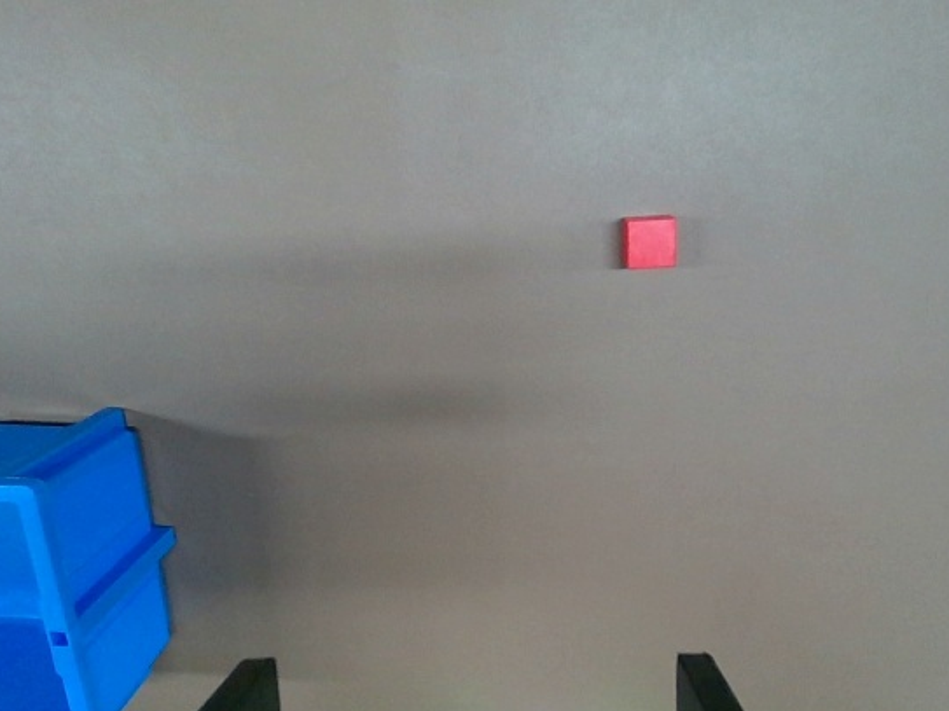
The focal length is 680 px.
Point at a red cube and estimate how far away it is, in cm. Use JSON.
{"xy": [649, 236], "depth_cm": 48.4}
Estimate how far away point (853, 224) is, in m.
0.50
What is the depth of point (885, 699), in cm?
65.9
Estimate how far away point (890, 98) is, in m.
0.47
